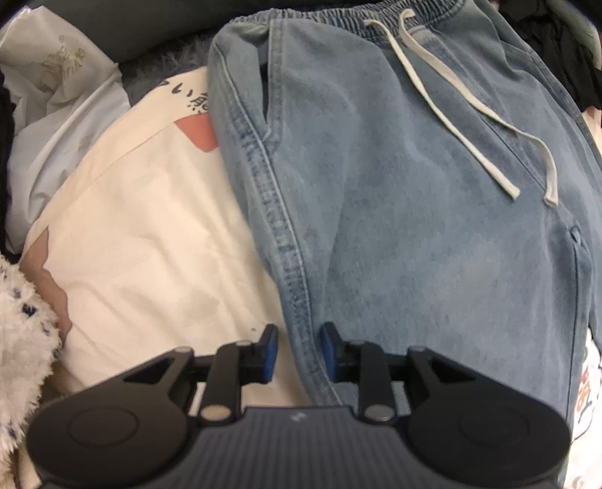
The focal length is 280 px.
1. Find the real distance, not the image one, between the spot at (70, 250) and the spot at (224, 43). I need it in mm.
192
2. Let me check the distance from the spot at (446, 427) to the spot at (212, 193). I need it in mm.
168
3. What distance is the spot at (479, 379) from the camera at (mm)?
63
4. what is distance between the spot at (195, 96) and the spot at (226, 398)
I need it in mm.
210
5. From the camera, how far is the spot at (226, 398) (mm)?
64
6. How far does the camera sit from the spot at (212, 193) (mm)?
167
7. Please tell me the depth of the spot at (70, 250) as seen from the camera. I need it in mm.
161
